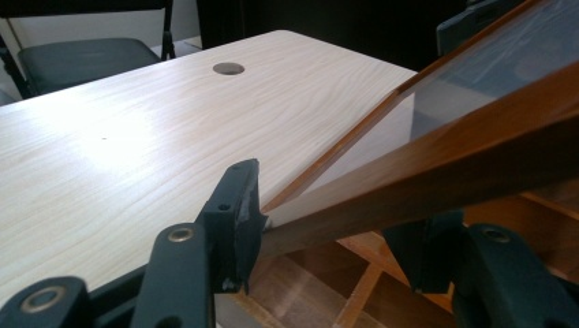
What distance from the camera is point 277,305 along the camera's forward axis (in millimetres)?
190

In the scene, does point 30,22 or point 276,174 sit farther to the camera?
point 30,22

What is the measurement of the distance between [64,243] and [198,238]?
20.2 centimetres

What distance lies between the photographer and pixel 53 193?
24.2 cm

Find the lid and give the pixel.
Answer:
(437,137)

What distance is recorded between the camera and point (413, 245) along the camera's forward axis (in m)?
0.08

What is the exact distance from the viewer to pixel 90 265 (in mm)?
198

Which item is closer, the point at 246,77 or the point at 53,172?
the point at 53,172

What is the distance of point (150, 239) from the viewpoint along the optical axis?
21.8cm

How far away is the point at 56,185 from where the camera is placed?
249 millimetres

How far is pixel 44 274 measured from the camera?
7.52 inches

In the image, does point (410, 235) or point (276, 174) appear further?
point (276, 174)

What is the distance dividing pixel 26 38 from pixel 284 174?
4.637 ft

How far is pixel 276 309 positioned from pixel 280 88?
1.036 feet

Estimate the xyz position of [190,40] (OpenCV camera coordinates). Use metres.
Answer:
(-0.574, -0.725, 1.733)

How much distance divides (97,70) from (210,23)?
640mm

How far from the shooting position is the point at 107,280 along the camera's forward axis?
0.627 feet

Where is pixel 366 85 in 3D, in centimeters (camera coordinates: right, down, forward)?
(12.4, -12.3, 46.5)
